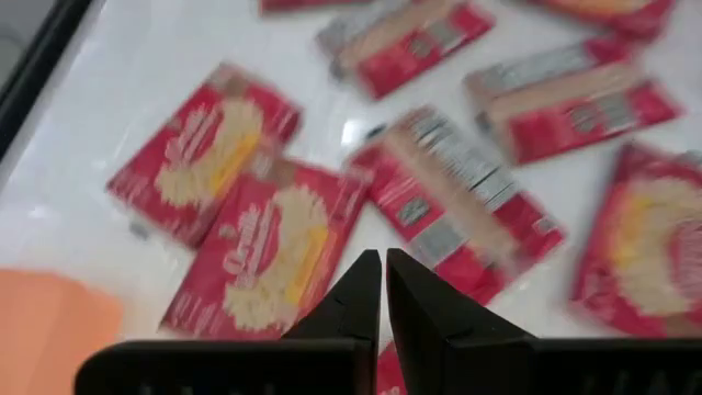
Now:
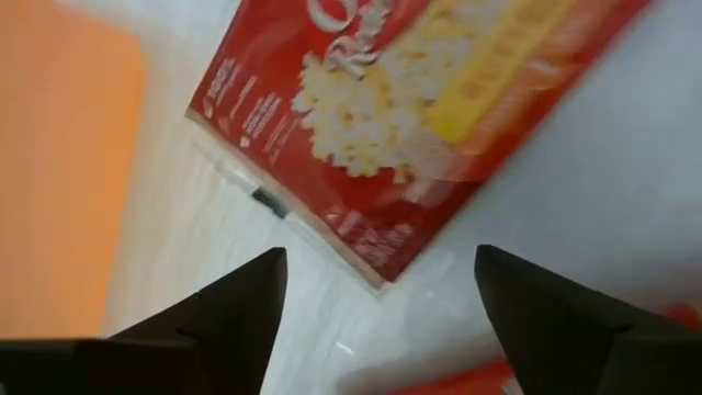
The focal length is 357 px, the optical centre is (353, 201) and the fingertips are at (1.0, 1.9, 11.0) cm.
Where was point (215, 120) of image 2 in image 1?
[180, 324]
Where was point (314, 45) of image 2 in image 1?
[228, 279]
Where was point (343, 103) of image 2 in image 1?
[246, 300]
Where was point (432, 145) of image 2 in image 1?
[288, 308]
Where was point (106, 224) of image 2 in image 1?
out of view
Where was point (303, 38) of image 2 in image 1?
[223, 278]
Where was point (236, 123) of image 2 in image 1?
[192, 323]
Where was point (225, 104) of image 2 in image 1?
[187, 315]
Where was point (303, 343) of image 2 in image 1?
out of view
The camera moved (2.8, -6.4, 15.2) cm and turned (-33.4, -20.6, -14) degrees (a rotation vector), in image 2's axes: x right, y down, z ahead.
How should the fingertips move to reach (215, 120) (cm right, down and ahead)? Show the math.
Match in image 1: (180, 324)
Lens distortion: small
Corrected for the turn = (180, 324) rotated by (33.4, 20.6, 14) degrees = (325, 81)
Disparity in x = 325 - 215 = 110 px
Pixels from centre = 325 - 353 = -28 px
Depth = (focal length × move right - pixels from centre × move ahead) / disparity = (357 × 2.8 - (-28) × 15.2) / 110 = (999.6 - (-425.6)) / 110 = 1425.2 / 110 = 13.0 cm
Right of the camera = (x - centre x) × depth / focal length = (215 - 353) × 13.0 / 357 = -5.0 cm
Down from the camera = (y - centre y) × depth / focal length = (120 - 201) × 13.0 / 357 = -2.9 cm
Offset = (right, down, depth) - fingertips = (-5.0, -2.9, 13.0) - (1.0, 1.9, 11.0) = (-6.0, -4.8, 2.0) cm
Between the fingers? no
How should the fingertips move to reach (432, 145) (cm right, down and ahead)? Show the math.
Match in image 1: (288, 308)
Lens distortion: small
Corrected for the turn = (288, 308) rotated by (33.4, 20.6, 14) degrees = (423, 91)
Disparity in y = 91 - 145 = -54 px
Pixels from centre = 91 - 201 = -110 px
Depth = (focal length × move down - pixels from centre × move ahead) / disparity = (357 × (-6.4) - (-110) × 15.2) / (-54) = (-2284.8 - (-1672)) / (-54) = -612.8 / (-54) = 11.3 cm
Right of the camera = (x - centre x) × depth / focal length = (432 - 353) × 11.3 / 357 = 2.5 cm
Down from the camera = (y - centre y) × depth / focal length = (145 - 201) × 11.3 / 357 = -1.8 cm
Offset = (right, down, depth) - fingertips = (2.5, -1.8, 11.3) - (1.0, 1.9, 11.0) = (1.5, -3.7, 0.3) cm
Between the fingers? no
